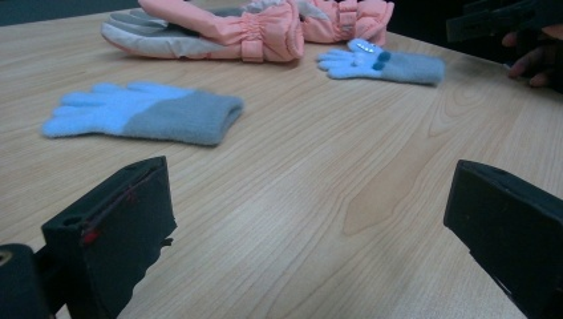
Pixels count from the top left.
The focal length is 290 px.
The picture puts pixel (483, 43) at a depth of 415 mm.
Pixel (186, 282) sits 126 mm from the camera.
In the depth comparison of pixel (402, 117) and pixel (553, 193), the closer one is pixel (553, 193).
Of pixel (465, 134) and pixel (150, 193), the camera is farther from pixel (465, 134).
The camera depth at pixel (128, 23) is 292 mm.
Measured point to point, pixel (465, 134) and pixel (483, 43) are 274 mm apart.
